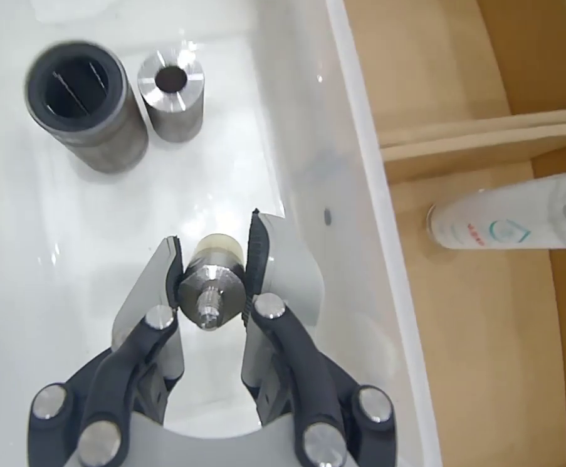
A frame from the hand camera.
nearer the camera, the spot at pixel column 73, row 411 or the spot at pixel column 50, row 154: spot at pixel column 73, row 411
nearer item, the spot at pixel column 321, row 405 vs the smaller steel bushing located at column 172, row 96: spot at pixel column 321, row 405
the spot at pixel column 522, row 336 depth from viewpoint (inches): 10.7
foreground pick, the spot at pixel column 467, row 384 vs the spot at pixel column 133, row 249: spot at pixel column 133, row 249
